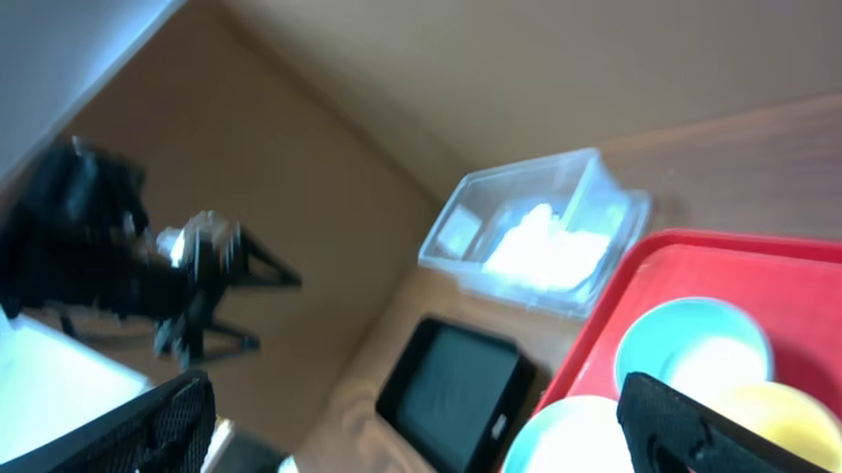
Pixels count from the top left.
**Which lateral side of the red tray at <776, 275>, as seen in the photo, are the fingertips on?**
Left

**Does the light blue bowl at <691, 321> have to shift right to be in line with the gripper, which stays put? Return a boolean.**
False

